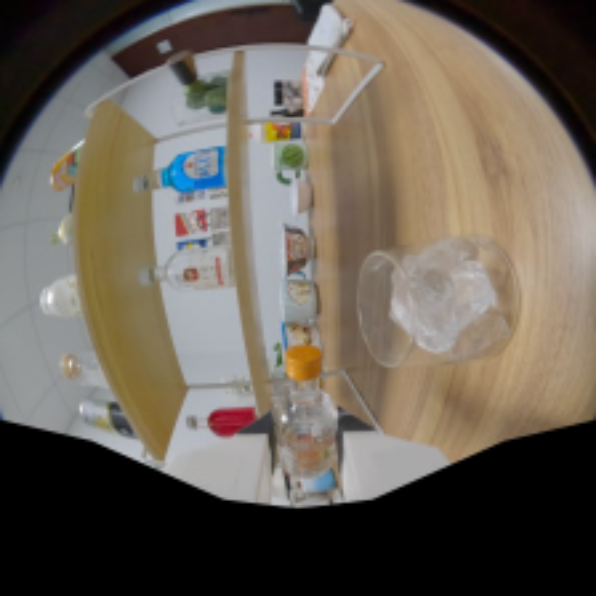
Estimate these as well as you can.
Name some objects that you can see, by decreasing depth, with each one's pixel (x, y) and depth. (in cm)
1. white mug: [299, 301], 59.6 cm
2. white mug: [296, 246], 55.5 cm
3. white mug: [301, 187], 53.8 cm
4. small green plant: [291, 155], 52.8 cm
5. red bottle: [224, 421], 23.4 cm
6. clear glass bottle: [198, 267], 17.9 cm
7. blue bottle: [200, 168], 15.8 cm
8. wooden shelf: [238, 174], 15.0 cm
9. clear plastic cup: [450, 299], 9.1 cm

